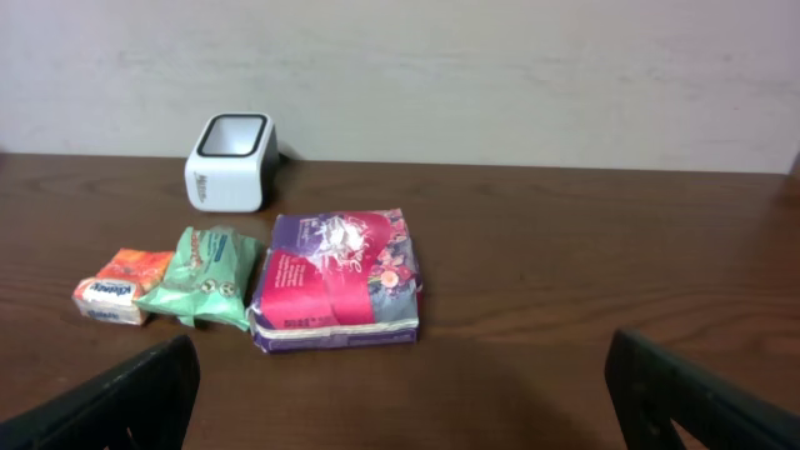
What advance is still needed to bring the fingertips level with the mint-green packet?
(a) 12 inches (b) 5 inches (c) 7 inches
c
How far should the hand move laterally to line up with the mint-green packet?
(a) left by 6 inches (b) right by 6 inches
a
